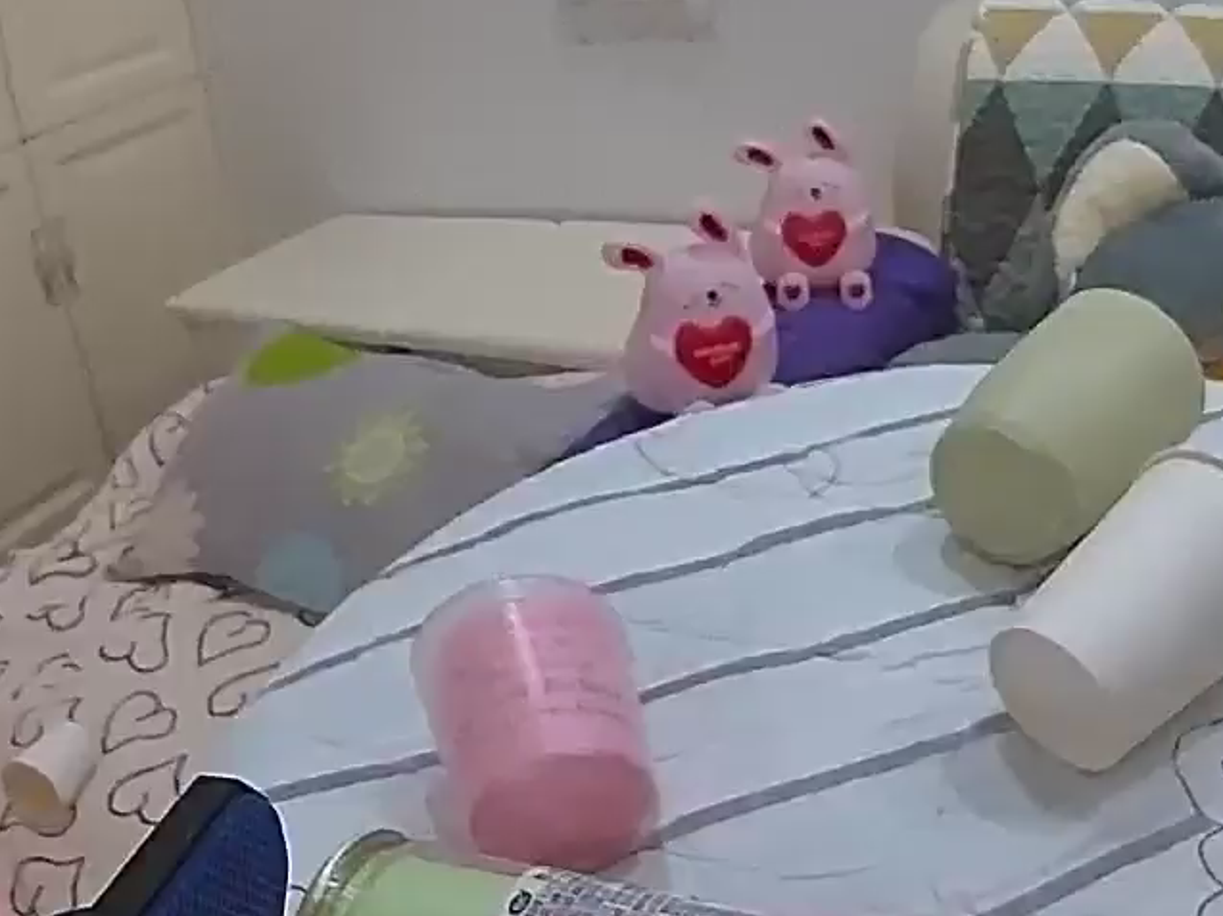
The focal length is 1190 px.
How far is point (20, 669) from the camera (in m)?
1.107
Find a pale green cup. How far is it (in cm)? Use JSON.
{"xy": [1104, 383], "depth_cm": 43.1}
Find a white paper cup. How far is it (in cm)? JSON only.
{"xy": [1191, 573], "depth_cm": 33.2}
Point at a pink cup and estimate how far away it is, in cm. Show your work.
Pixel: (528, 694)
Opposite edges: (438, 746), (640, 705)
Size in pixels = √((640 - 438)² + (746 - 705)²) = 206 px
Actual size ≈ 5.8 cm
Depth = focal length · actual size / size in pixels = 1190 · 5.8 / 206 = 33.5 cm
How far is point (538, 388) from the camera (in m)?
1.224
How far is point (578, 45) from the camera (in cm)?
153.7
